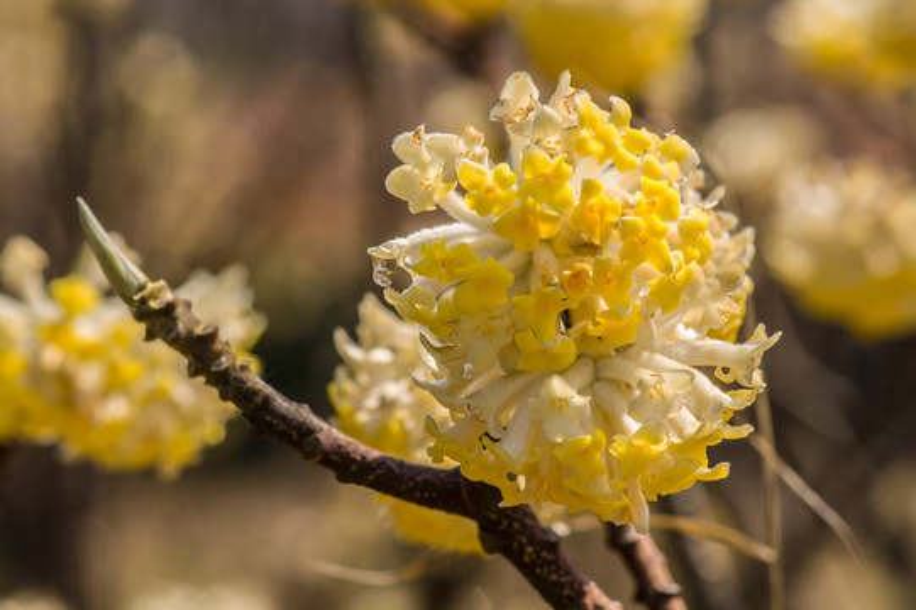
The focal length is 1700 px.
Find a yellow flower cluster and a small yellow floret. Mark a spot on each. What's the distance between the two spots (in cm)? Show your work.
Yellow flower cluster: pixel (574, 304), depth ≈ 17.4 cm
Small yellow floret: pixel (483, 288), depth ≈ 17.2 cm
Difference in the image plane ≈ 1.0 cm
Depth difference = 17.4 − 17.2 = 0.2 cm
Straight-line distance = √(difference in the image plane² + depth difference²) = √(1.0² + 0.2²) = 1.0 cm
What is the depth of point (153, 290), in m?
0.177
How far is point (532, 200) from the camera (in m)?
0.174
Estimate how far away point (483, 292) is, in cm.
17.2
